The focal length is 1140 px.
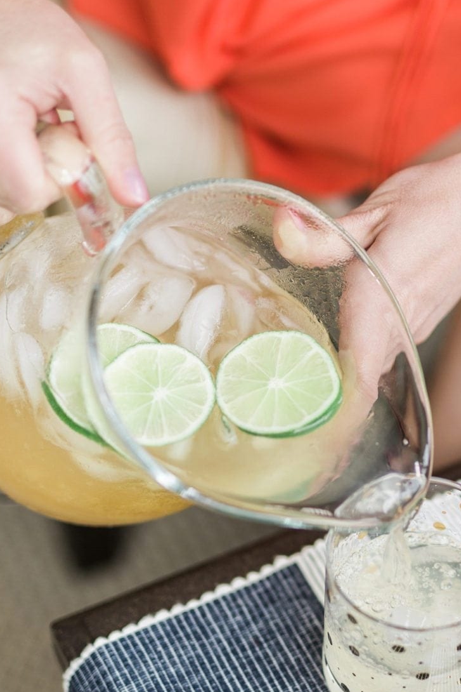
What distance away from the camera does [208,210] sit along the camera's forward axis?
663 mm

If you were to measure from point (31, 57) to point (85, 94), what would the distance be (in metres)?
0.04

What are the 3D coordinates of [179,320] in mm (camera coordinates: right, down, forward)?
(-29, -14, 671)

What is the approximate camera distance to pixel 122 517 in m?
0.77

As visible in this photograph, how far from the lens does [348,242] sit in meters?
0.65

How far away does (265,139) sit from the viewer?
124cm

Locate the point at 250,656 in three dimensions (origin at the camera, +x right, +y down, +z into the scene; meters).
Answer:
(0.01, 0.21, 0.76)

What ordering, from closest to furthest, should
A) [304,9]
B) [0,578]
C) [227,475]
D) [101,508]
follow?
[227,475] < [101,508] < [304,9] < [0,578]

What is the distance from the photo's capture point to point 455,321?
114cm

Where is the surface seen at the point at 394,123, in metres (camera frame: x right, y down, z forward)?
(0.16, -0.21, 1.11)

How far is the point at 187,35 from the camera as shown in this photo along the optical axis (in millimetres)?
1107

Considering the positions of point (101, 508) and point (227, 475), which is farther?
point (101, 508)

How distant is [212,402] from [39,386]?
12 centimetres

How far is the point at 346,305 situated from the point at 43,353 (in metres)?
0.18

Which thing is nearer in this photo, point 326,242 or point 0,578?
point 326,242

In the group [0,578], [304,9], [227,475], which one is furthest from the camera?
[0,578]

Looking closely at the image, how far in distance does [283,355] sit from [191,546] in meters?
0.83

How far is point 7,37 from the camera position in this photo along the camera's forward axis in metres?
0.70

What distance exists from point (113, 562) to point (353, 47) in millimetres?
688

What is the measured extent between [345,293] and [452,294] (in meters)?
0.25

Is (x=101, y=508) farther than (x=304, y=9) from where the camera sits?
No

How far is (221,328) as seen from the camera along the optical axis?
2.21 ft

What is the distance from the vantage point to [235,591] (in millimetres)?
792
